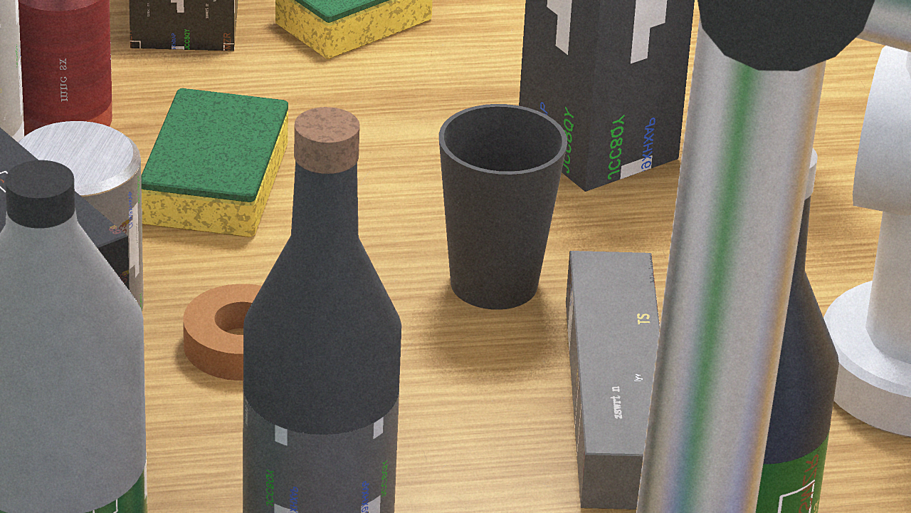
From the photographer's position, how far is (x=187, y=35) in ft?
6.616

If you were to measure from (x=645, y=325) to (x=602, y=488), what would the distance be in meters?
0.122

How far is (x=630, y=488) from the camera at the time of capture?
1648 mm

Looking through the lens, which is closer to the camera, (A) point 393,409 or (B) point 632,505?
(A) point 393,409

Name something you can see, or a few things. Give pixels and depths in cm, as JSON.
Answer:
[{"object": "sponge", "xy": [214, 162], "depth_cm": 185.7}, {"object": "bottle", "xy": [322, 348], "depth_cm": 143.5}]

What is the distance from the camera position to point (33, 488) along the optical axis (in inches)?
54.44

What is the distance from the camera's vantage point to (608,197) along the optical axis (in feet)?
6.242

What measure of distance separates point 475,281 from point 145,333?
194mm

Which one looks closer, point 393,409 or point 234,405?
point 393,409

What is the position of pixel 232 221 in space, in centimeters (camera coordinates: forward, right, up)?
(184.4, -13.4, 2.1)

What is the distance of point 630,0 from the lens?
184.1 centimetres

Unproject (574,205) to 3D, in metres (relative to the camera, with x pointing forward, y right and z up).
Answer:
(1.894, 0.073, 0.031)

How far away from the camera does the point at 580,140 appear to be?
1892 millimetres

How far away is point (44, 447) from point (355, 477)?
0.176 meters

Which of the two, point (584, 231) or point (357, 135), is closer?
point (357, 135)

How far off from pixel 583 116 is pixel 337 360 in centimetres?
48.2

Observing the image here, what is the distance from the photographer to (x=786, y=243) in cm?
119.8

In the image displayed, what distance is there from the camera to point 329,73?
6.586 ft
